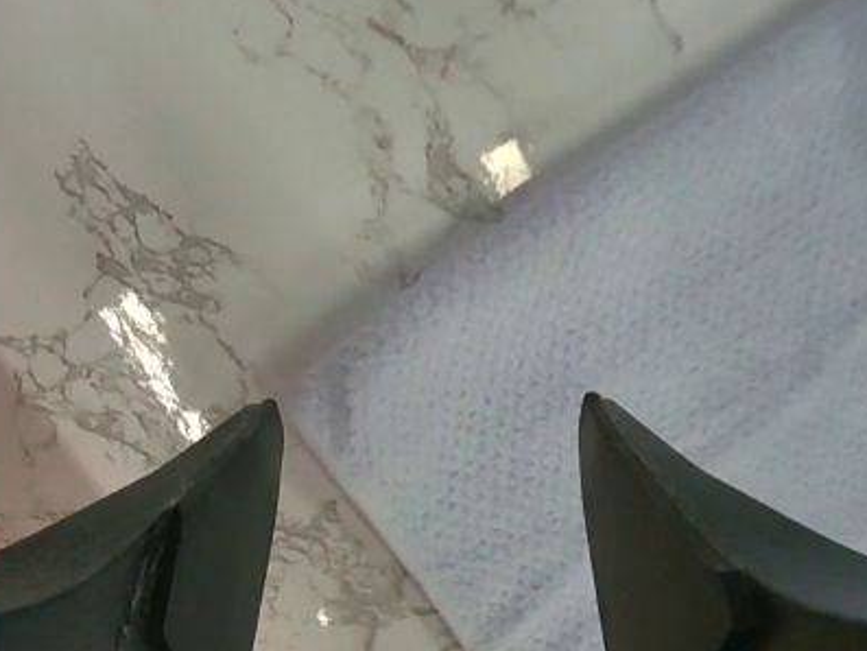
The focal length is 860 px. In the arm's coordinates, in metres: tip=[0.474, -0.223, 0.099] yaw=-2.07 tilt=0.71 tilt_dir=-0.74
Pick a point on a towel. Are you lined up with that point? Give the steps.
Towel: at (833, 271)
Going straight down, the gripper lands at: (368, 317)
Error right in the picture ≈ 0.144 m
Error up in the picture ≈ 0.006 m
Picture right, in the arm's axes = (cos(yaw), sin(yaw)) = (cos(-2.07), sin(-2.07)) = (-0.479, -0.878)
Picture up, in the arm's axes = (-sin(yaw), cos(yaw)) = (0.878, -0.479)
Move = error right × picture right + error up × picture up = 0.144 × (-0.479, -0.878) + 0.006 × (0.878, -0.479) = (-0.064, -0.129) m
Goal = tip + move = (0.474, -0.223) + (-0.064, -0.129) = (0.410, -0.352) m
Distance to move = √((-0.064)² + (-0.129)²) = 0.144 m
Lined up (within 0.02 m)? 0.144 ≥ 0.02, so no
